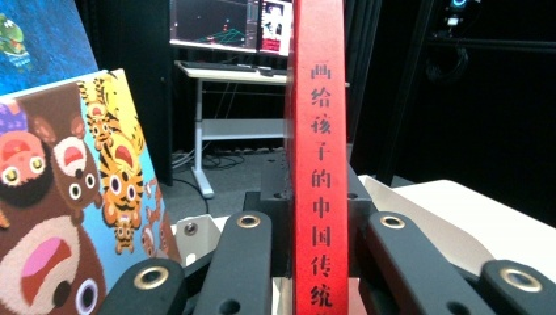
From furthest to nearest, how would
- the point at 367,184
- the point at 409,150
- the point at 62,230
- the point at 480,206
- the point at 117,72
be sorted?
the point at 409,150 > the point at 480,206 > the point at 367,184 > the point at 117,72 > the point at 62,230

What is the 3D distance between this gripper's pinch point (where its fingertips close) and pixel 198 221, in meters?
0.113

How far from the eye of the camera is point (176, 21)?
1660mm

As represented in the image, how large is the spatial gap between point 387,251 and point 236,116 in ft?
7.016

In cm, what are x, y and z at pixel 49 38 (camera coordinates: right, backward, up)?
(-9.0, -11.1, 4.7)

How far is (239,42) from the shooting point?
1.866 metres

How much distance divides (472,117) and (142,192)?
167.4cm

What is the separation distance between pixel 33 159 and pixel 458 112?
176.2 centimetres

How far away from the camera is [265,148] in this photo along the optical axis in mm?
2664

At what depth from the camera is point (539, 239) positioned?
515 millimetres

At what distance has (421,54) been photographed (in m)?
1.569

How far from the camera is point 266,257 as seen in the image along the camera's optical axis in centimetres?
5.9

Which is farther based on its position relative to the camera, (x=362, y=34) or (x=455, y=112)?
(x=362, y=34)

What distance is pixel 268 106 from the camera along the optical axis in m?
2.240

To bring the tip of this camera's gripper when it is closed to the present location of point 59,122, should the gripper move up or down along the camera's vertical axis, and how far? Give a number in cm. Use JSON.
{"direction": "up", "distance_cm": 1.9}

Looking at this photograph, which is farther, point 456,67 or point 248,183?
point 248,183

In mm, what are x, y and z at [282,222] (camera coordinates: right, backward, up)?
(1, -81, -18)

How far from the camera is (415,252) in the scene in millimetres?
60

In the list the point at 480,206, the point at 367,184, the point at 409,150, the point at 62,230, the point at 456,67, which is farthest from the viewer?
the point at 409,150

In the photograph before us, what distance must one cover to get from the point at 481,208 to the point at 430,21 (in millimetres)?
1268

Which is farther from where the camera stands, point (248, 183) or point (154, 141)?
point (248, 183)

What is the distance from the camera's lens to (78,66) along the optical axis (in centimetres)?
12.7

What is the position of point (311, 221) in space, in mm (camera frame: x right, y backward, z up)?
(7, -64, -14)

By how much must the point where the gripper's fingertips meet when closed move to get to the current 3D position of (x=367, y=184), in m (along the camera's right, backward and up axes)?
(0.074, -0.150, -0.017)

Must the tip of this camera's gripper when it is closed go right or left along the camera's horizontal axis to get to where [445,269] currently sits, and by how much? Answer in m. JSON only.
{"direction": "right", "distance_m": 0.023}

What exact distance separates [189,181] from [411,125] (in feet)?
4.826

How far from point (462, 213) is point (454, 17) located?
1317mm
